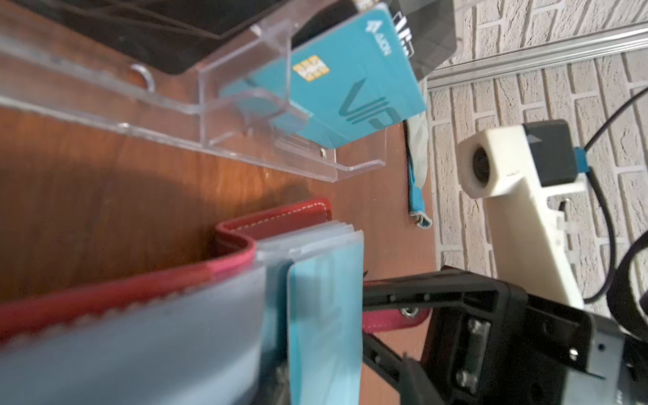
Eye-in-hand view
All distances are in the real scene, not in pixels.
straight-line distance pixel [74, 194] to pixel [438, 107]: 76.0 centimetres
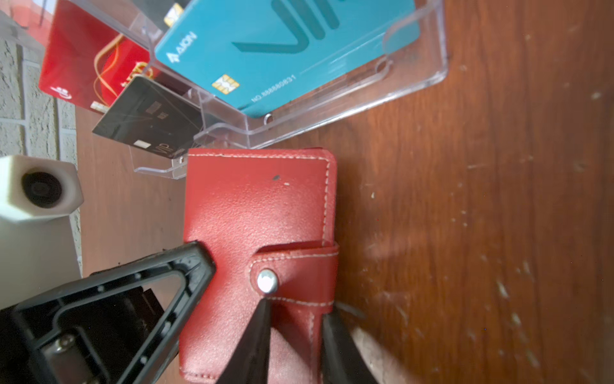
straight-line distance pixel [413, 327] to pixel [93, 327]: 14.1 centimetres
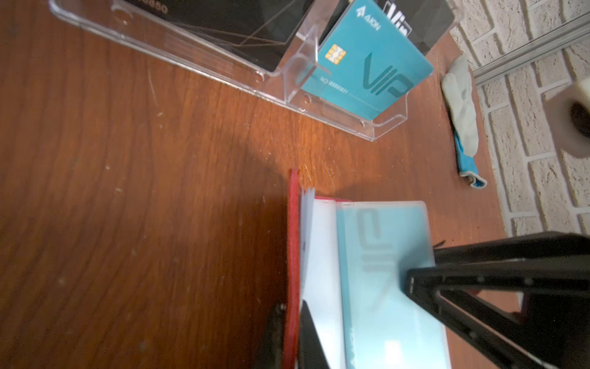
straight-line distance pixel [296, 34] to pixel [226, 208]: 9.5 centimetres
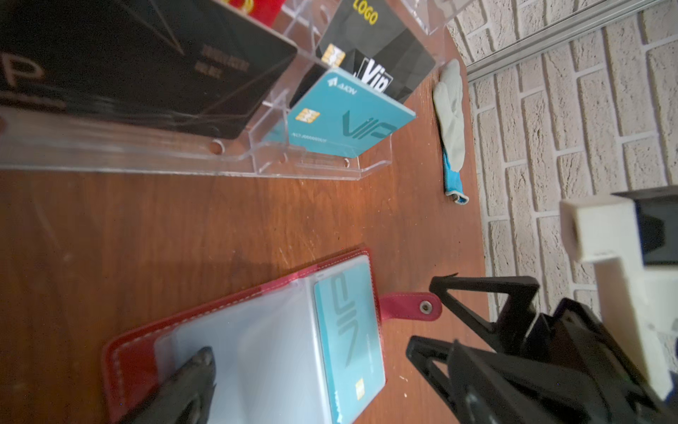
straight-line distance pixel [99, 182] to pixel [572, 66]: 80.7 centimetres
